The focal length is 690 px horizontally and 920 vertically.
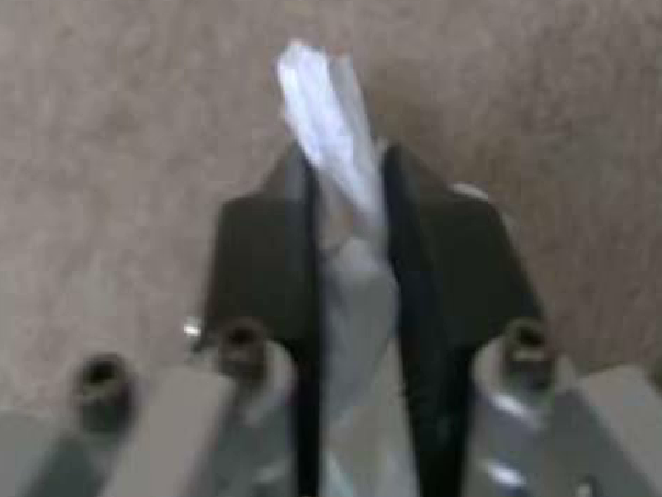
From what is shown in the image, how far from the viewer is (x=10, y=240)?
15.7 centimetres

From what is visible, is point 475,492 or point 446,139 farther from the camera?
point 446,139

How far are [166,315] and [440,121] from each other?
0.229 ft

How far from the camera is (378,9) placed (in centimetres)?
15.0

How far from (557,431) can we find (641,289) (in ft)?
0.262

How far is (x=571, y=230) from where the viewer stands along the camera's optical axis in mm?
150

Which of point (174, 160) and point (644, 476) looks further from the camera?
point (174, 160)

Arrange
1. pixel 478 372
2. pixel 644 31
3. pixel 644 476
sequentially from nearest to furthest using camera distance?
pixel 644 476 → pixel 478 372 → pixel 644 31

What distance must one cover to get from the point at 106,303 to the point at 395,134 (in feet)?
0.238

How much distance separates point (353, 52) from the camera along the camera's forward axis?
0.493ft

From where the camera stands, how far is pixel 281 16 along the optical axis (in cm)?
15.1

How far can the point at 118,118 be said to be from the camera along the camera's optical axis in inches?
6.07

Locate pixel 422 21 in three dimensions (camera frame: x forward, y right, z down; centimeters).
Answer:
(15.0, 2.0, -3.8)

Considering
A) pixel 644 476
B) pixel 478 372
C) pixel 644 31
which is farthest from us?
pixel 644 31

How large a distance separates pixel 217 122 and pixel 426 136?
47 millimetres

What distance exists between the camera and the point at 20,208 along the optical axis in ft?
0.513

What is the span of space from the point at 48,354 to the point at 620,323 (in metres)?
0.128

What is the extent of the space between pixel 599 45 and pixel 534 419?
0.087 m

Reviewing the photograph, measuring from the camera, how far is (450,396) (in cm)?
9.3

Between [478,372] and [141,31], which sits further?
[141,31]

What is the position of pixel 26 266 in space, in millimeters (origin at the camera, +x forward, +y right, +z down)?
(157, -72, 3)

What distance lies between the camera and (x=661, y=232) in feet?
0.488

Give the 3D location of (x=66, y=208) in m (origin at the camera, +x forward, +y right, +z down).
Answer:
(0.156, -0.062, -0.007)
